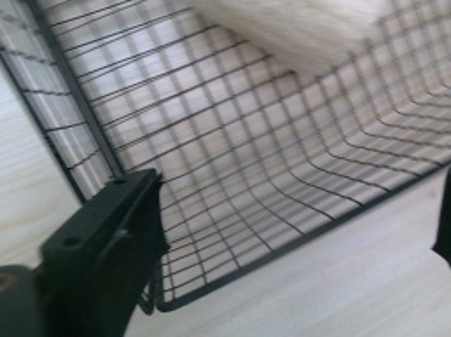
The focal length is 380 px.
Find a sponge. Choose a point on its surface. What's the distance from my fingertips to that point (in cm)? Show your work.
Where the fingertips would meet: at (296, 191), depth ≈ 11.4 cm
Sponge: at (303, 4), depth ≈ 15.8 cm
Forward = object depth - fingertip depth = 15.8 - 11.4 = 4.4 cm
Right of the fingertips ≈ 0.7 cm
Down from the fingertips ≈ -7.5 cm
Distance = sqrt(forward^2 + right^2 + down^2) = sqrt(4.4^2 + 0.7^2 + (-7.5)^2) = 8.7 cm
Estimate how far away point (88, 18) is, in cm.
18.3
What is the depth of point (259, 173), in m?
0.22
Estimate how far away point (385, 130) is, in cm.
24.0
